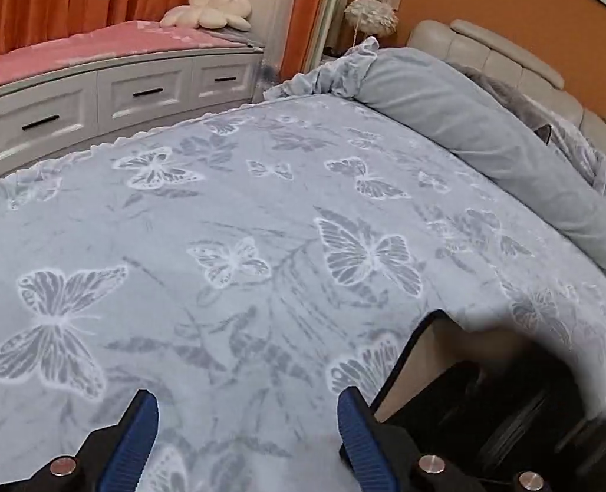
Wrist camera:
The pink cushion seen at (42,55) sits 101 cm from the camera.
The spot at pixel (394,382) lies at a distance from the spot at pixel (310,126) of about 54 cm.
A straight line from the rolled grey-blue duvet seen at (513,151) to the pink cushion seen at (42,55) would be 162 cm long.
